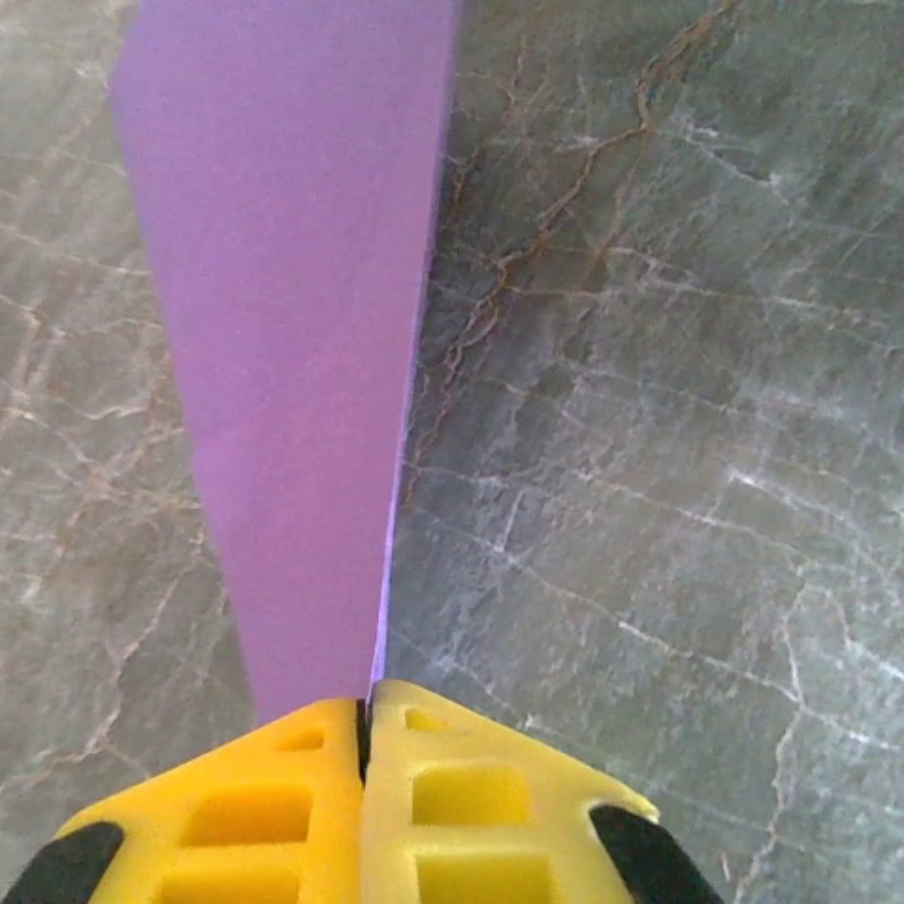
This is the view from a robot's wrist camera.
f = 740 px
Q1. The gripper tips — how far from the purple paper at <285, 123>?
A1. ~0.119 metres

